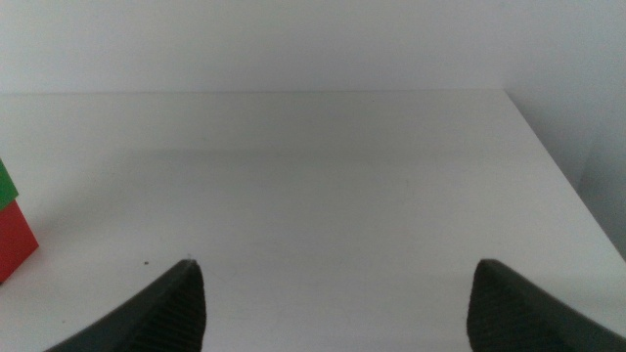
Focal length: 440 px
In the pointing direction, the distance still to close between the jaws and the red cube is 207 millimeters.
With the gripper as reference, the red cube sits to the left.
